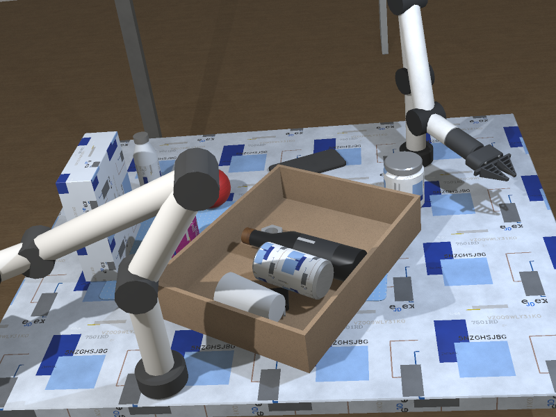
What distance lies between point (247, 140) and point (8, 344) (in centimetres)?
73.3

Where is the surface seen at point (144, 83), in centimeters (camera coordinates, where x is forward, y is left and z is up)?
(275.7, 46.7, 43.5)

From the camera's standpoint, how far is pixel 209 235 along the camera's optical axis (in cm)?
138.8

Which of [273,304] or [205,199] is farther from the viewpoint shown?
[273,304]

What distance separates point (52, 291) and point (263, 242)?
0.386 meters

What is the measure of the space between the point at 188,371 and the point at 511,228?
0.628m

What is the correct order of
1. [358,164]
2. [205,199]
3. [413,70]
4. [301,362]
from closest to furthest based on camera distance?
[205,199]
[301,362]
[413,70]
[358,164]

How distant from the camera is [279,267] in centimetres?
127.8

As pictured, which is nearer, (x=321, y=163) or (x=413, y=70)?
(x=413, y=70)

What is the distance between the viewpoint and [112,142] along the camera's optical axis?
4.645 feet

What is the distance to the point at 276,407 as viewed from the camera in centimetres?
113.4

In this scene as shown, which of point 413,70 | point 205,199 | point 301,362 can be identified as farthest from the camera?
point 413,70

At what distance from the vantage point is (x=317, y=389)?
3.736 feet

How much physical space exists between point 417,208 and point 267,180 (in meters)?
0.295

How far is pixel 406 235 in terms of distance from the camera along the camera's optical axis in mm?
1380

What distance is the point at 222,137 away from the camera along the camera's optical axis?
1.831 metres

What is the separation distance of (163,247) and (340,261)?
0.370 m

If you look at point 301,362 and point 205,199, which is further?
point 301,362

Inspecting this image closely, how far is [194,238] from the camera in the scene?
1.363 meters

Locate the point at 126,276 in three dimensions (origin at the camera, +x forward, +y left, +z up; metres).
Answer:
(1.054, 0.202, -0.091)

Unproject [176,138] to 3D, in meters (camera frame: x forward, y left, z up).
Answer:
(1.854, 0.239, 0.164)

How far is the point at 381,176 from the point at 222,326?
1.780 feet

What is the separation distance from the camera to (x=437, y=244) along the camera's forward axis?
1.395 m
